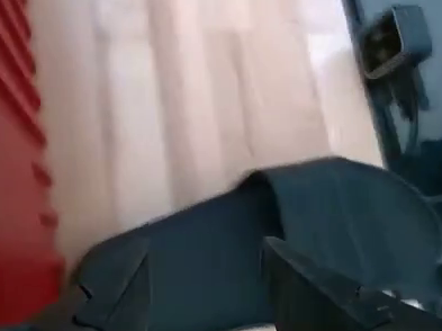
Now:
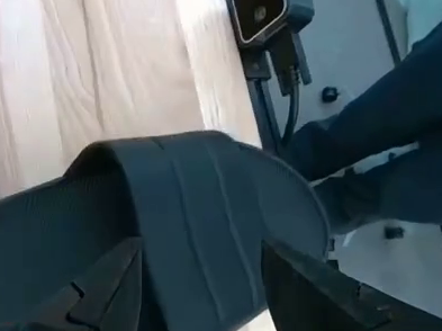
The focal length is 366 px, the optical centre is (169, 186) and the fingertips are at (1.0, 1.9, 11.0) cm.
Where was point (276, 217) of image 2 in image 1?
[393, 228]
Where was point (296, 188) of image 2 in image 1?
[409, 201]
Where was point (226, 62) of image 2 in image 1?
[351, 95]
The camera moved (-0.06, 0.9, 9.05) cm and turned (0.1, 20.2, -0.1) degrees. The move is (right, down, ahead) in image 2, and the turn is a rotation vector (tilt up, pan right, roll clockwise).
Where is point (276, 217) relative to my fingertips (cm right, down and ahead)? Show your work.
Same point in image 1: (393, 228)
Lens distortion: small, but the shift is too small to rely on once the turn is undone
Depth by eye ~ 19.5 cm
Right of the camera = (x - centre x) * depth / focal length = (276 - 169) * 19.5 / 366 = 5.7 cm
Down from the camera = (y - centre y) * depth / focal length = (217 - 186) * 19.5 / 366 = 1.7 cm
Offset = (right, down, depth) - fingertips = (5.7, 1.7, 19.5) - (1.0, 1.9, 11.0) = (4.7, -0.2, 8.5) cm
Between the fingers? no
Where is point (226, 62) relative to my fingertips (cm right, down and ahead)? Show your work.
Same point in image 1: (351, 95)
Lens distortion: small
Without the rotation = (351, 95) rotated by (-0.1, -20.2, 0.1) degrees = (209, 105)
Parallax in y = 105 - 62 = 43 px
Pixels from centre = 105 - 186 = -81 px
Depth = (focal length * move down - pixels from centre * move ahead) / parallax = (366 * 0.9 - (-81) * 9.05) / 43 = (329.4 - (-733.05)) / 43 = 1062.45 / 43 = 24.7 cm
Right of the camera = (x - centre x) * depth / focal length = (226 - 169) * 24.7 / 366 = 3.8 cm
Down from the camera = (y - centre y) * depth / focal length = (62 - 186) * 24.7 / 366 = -8.4 cm
Offset = (right, down, depth) - fingertips = (3.8, -8.4, 24.7) - (1.0, 1.9, 11.0) = (2.8, -10.3, 13.7) cm
Between the fingers? no
